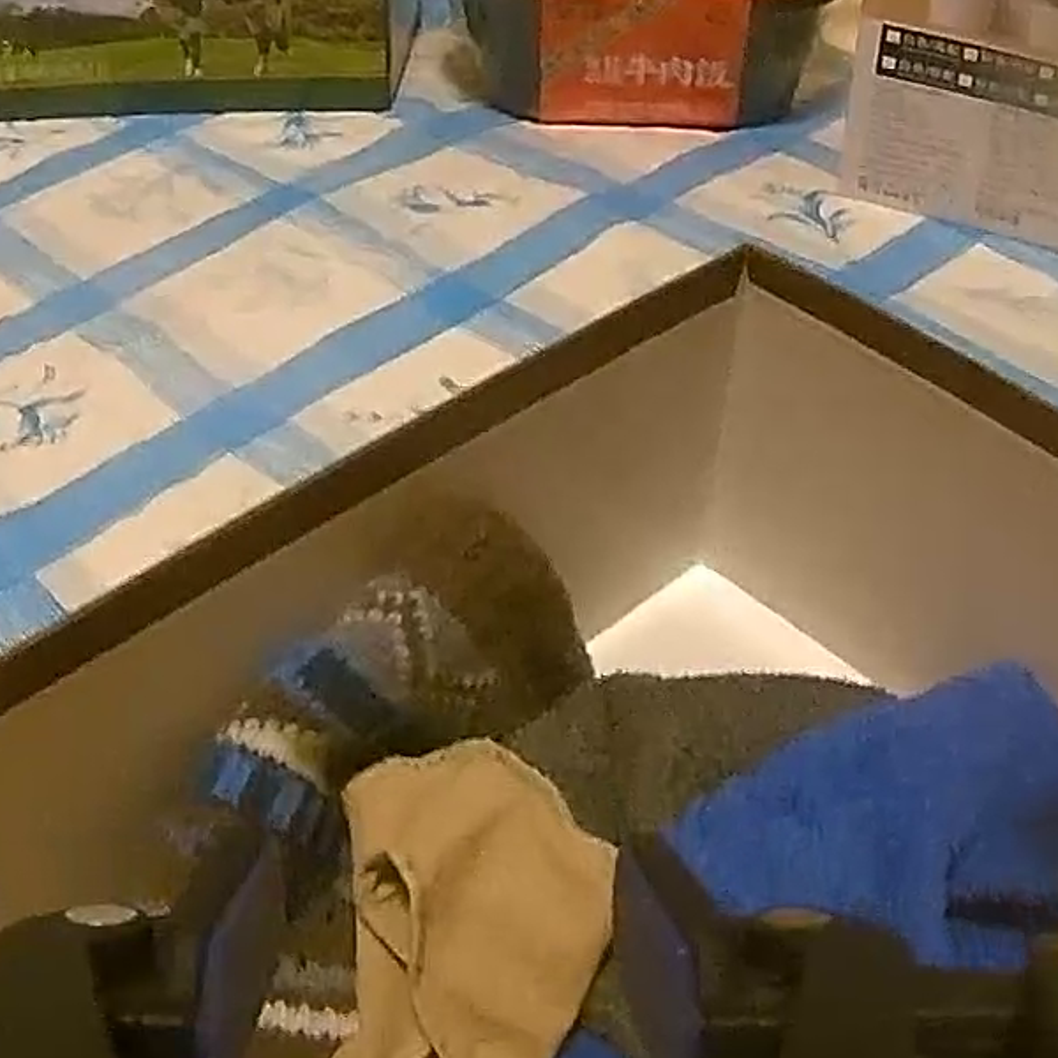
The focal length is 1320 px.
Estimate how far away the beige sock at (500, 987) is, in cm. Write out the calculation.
Actual span: about 4.8 cm
Edge pixels: (355, 967), (585, 999)
Apparent span = sqrt((585 - 355)^2 + (999 - 967)^2) = 232 px
Distance from the camera = focal length * actual span / apparent span = 1320 * 4.8 / 232 = 27.3 cm
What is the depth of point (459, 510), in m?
0.292
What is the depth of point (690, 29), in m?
0.597
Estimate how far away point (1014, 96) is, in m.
0.515
